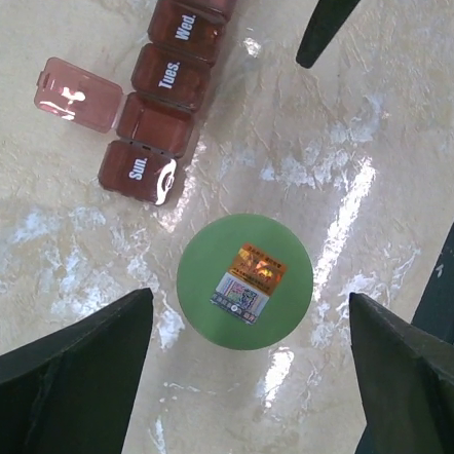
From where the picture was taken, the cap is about 5.6 in away.
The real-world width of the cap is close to 1.9 in.
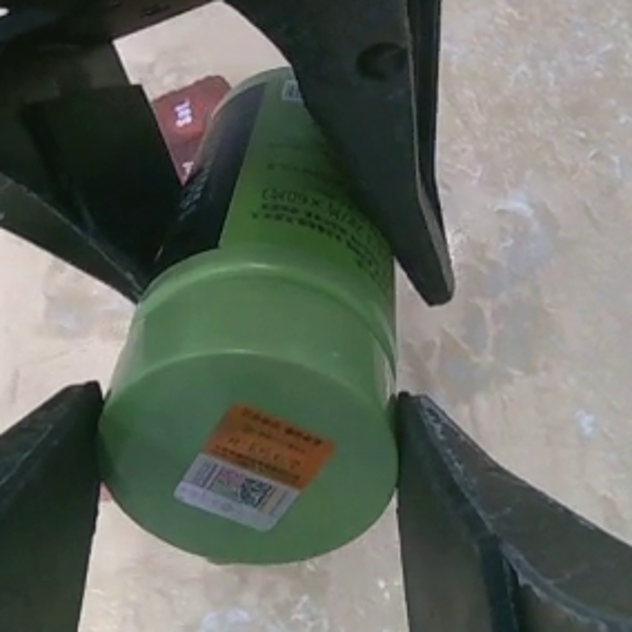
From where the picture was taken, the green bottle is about 5.9 in away.
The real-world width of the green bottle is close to 1.8 in.
